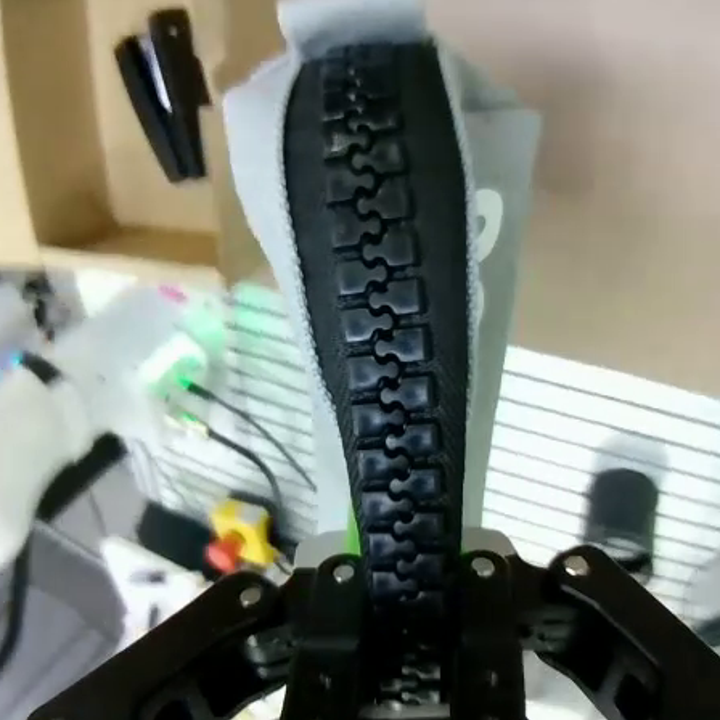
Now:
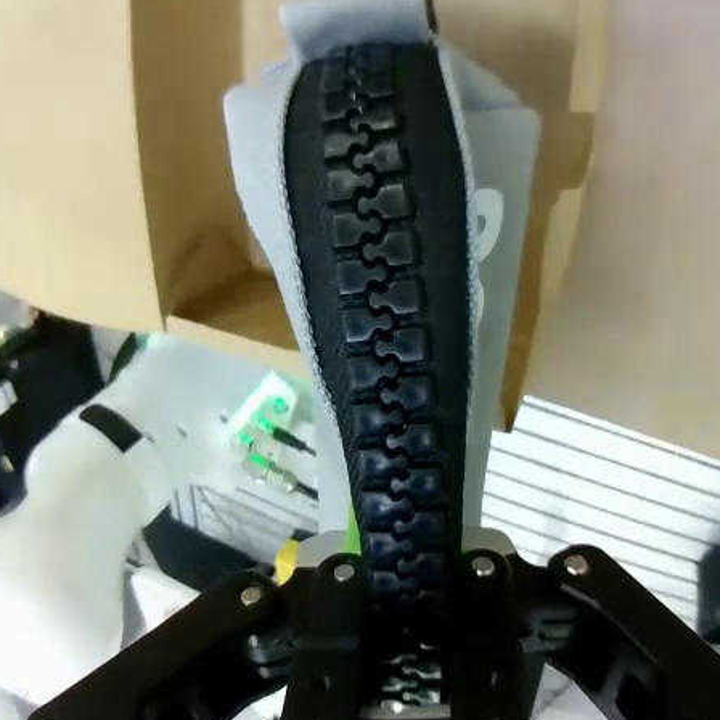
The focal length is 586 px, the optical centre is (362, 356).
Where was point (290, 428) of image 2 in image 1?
[203, 384]
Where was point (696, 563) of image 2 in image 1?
[584, 496]
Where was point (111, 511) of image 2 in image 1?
[36, 432]
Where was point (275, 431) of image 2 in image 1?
[190, 386]
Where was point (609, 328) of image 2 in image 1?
hidden
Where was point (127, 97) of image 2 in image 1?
[6, 107]
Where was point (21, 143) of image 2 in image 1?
out of view
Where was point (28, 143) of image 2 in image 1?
out of view
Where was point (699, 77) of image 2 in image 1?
hidden
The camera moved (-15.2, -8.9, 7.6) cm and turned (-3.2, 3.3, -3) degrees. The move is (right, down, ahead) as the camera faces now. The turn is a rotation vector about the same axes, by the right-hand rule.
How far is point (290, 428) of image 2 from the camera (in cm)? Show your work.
In image 1: (203, 384)
Lens distortion: small
Without the rotation = (203, 384) rotated by (3.2, -3.3, 3) degrees = (166, 342)
Disparity in x = 166 - 290 = -124 px
Pixels from centre = 166 - 362 = -196 px
Depth = (focal length * move right - pixels from centre * move ahead) / disparity = (586 * (-15.2) - (-196) * 7.6) / (-124) = (-8907.2 - (-1489.6)) / (-124) = -7417.6 / (-124) = 59.8 cm
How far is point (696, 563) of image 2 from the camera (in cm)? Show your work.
In image 1: (584, 496)
Lens distortion: too large to triangulate
Depth by eye: about 50.5 cm
